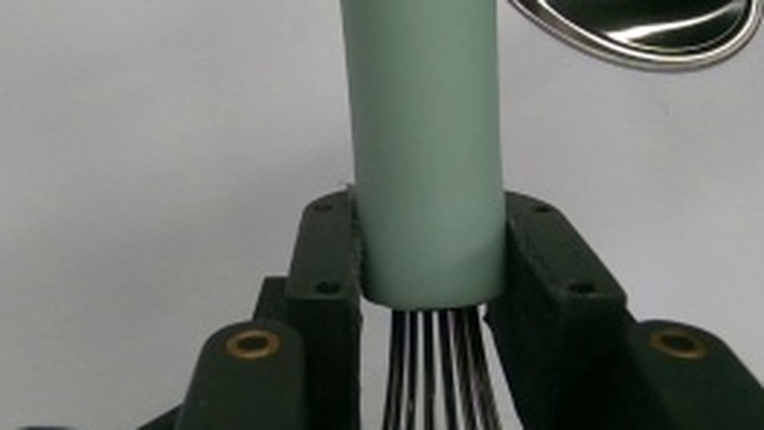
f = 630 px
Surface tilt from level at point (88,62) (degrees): 0°
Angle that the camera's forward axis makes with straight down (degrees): 28°
